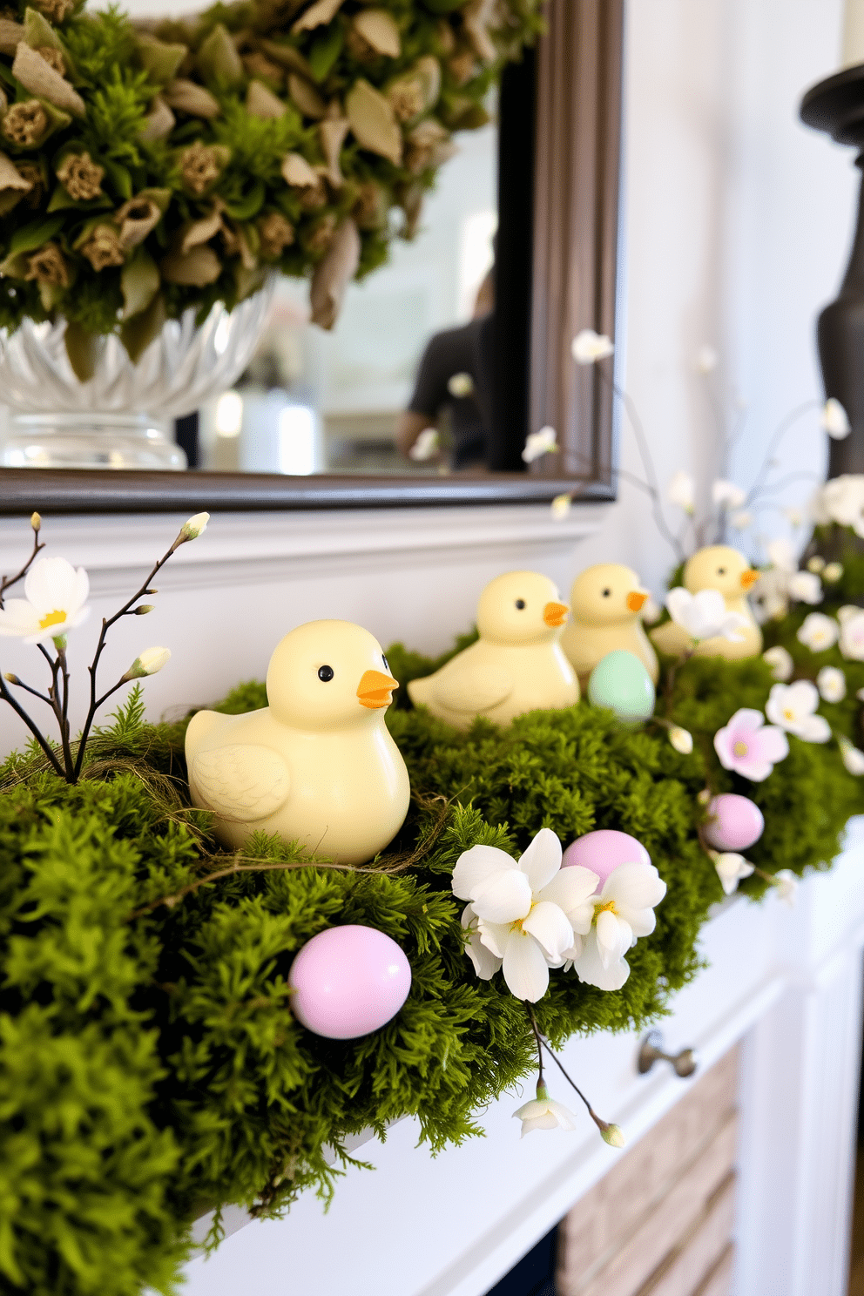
The small pink egg at 348,982 — how wide is it in reality?
I'd put it at 4.8 centimetres.

The yellow ceramic chick at 308,751 — how wide is it in reality?
I'd put it at 10.2 centimetres.

The white blossom at 523,911 — how wide is it in reality?
I'd put it at 7.2 centimetres.

Where along the depth axis is the white blossom at 523,911, counting from the camera?
It's about 51.4 centimetres away.

How far off is the yellow ceramic chick at 308,751 from whoever took this picture?
Close to 56.0 centimetres.

